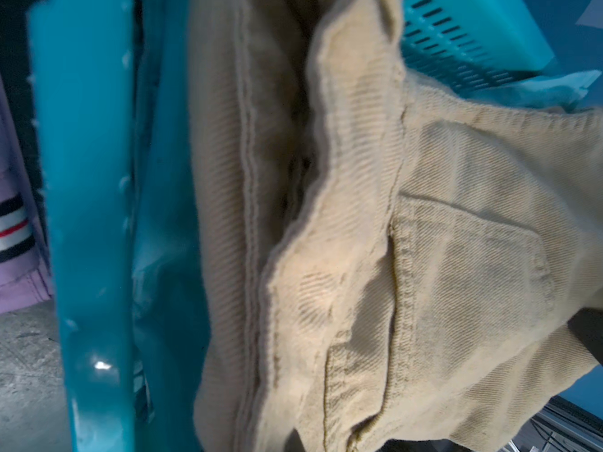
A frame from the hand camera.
The distance from the camera to the point at 513,87 is 22 cm.
The z-distance from the camera to the point at 49,124 is 5 cm.
Seen from the camera, the point at 366,93 lies at a depth of 6 cm.
The point at 25,340 has a depth from the camera of 14 cm.
Between the point at 335,353 and the point at 507,198, the nearer to the camera turns out to be the point at 335,353.
The point at 374,440 has a depth from the camera of 15 cm.
